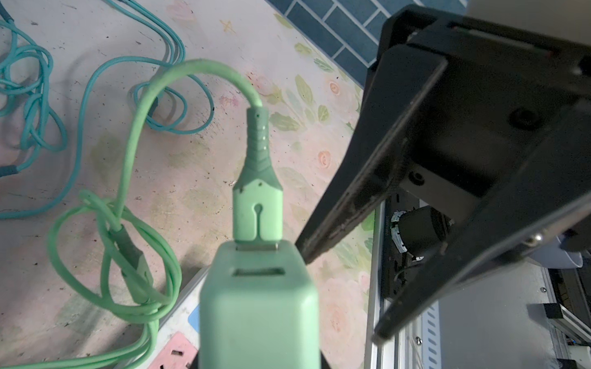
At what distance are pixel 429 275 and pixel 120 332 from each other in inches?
8.50

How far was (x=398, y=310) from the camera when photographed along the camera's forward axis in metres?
0.082

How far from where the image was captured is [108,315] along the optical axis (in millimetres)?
187

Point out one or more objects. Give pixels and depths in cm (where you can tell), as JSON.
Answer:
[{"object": "green USB cable", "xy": [257, 158]}, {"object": "pale green plug", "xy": [259, 328], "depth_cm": 5.4}]

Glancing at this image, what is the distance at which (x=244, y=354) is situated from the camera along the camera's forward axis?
5.4 centimetres

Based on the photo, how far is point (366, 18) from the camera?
52.5 centimetres

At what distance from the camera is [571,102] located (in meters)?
0.090

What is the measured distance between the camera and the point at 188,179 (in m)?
0.266

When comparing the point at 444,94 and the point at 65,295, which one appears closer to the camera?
the point at 444,94

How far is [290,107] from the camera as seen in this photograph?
40.3 centimetres

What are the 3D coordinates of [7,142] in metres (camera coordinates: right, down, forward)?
(-0.224, -0.031, 0.182)

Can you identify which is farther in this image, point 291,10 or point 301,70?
point 291,10

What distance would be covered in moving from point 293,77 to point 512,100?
14.48 inches

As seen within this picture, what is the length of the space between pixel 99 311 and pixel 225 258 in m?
0.185

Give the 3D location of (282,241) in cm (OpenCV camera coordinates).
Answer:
(-0.5, 1.7, 8.6)

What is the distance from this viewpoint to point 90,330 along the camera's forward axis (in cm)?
17.8

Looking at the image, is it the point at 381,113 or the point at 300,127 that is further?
the point at 300,127

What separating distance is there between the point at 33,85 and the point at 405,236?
0.450m
